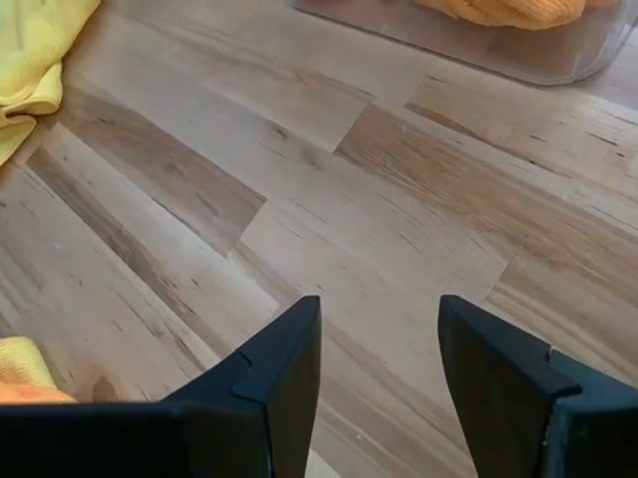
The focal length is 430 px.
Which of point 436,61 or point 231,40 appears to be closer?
point 436,61

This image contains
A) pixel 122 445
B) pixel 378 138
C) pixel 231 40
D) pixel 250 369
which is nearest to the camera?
pixel 122 445

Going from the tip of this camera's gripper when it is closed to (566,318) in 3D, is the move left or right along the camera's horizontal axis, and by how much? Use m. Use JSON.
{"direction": "right", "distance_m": 0.092}

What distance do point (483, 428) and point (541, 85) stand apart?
0.205 m

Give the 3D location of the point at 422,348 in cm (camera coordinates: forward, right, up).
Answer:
(20.3, 4.9, -5.2)

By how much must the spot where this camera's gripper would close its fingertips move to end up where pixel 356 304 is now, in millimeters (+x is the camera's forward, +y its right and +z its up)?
(115, 3, -15)

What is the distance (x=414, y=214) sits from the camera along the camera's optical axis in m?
0.227

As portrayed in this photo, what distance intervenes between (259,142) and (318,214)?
7.1cm

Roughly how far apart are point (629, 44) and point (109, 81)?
0.373 meters

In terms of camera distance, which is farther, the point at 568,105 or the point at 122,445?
the point at 568,105

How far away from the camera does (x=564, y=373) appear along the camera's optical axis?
0.064 meters

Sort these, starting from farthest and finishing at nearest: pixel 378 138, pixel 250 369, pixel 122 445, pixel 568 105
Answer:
pixel 378 138
pixel 568 105
pixel 250 369
pixel 122 445

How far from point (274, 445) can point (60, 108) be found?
1.369 ft

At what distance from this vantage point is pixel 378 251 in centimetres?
22.8

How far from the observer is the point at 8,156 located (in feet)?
1.258

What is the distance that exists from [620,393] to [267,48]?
0.310 metres

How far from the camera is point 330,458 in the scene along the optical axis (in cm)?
20.3

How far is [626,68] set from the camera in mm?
207

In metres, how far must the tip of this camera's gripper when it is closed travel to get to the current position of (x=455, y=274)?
0.112

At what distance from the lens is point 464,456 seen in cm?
18.2

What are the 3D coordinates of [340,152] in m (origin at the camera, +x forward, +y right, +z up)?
(0.258, 0.013, 0.052)

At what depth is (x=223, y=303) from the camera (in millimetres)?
256

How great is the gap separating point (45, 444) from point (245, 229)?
0.233 metres

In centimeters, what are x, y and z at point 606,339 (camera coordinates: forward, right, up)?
(17.5, 12.2, -4.3)

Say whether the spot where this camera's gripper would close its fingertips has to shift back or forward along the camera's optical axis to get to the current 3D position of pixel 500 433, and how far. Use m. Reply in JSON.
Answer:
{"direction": "back", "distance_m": 0.036}

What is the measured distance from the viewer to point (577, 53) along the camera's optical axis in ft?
0.718

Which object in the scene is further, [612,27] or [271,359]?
[612,27]
